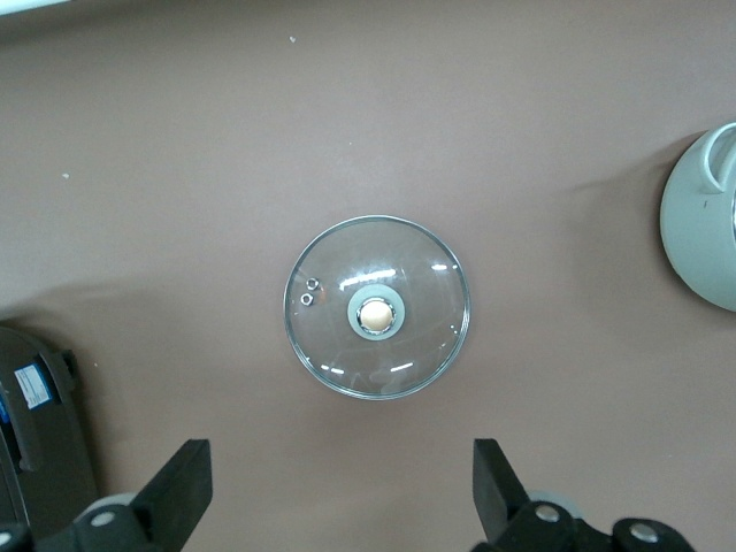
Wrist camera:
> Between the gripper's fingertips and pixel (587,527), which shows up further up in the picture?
the gripper's fingertips
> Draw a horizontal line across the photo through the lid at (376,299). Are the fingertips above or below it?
below
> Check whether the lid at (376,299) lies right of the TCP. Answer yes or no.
yes
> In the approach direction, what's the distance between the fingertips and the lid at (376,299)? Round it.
15 in
